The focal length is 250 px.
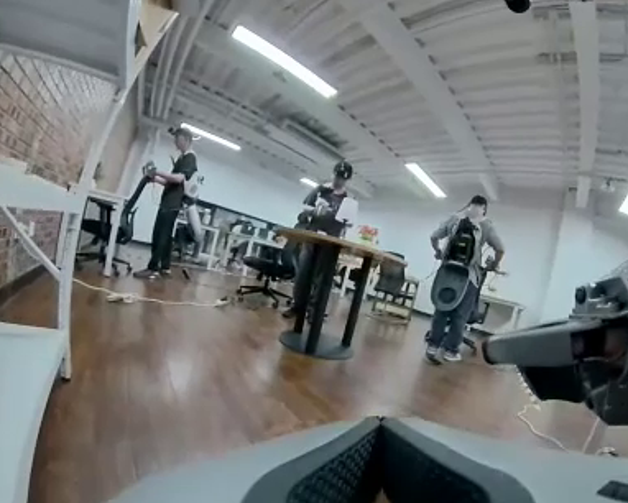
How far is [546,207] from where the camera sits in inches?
117.14

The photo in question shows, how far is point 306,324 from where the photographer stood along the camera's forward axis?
1.947 m

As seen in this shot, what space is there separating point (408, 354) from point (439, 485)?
2.161m

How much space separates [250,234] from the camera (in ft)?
16.972

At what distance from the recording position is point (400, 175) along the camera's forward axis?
4.630 meters

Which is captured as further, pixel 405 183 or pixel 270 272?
pixel 405 183

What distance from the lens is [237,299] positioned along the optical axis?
2.714 meters

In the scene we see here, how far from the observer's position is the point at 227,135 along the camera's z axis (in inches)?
185.82

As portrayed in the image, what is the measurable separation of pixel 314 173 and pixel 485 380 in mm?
4978

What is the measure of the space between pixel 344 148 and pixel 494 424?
4595mm

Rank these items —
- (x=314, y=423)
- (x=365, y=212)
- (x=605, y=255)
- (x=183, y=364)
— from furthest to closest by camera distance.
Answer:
1. (x=365, y=212)
2. (x=605, y=255)
3. (x=183, y=364)
4. (x=314, y=423)

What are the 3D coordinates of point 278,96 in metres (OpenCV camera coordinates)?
(-0.605, -2.273, 3.540)

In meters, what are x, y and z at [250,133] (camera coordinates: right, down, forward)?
(-1.193, -2.105, 4.495)

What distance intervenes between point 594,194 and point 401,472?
5.006 m

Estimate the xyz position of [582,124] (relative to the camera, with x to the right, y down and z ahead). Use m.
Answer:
(2.488, -1.426, 1.440)

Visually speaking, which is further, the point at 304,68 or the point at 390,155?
the point at 390,155

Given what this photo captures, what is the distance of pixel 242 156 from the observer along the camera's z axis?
526.4 centimetres

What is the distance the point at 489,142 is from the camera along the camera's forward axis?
282.0cm

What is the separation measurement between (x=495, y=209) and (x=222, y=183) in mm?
5269

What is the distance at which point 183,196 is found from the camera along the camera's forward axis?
284.8 cm

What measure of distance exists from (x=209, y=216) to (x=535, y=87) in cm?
557.8

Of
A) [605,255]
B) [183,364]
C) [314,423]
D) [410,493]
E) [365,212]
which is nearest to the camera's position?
[410,493]

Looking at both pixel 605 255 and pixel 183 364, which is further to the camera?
pixel 605 255
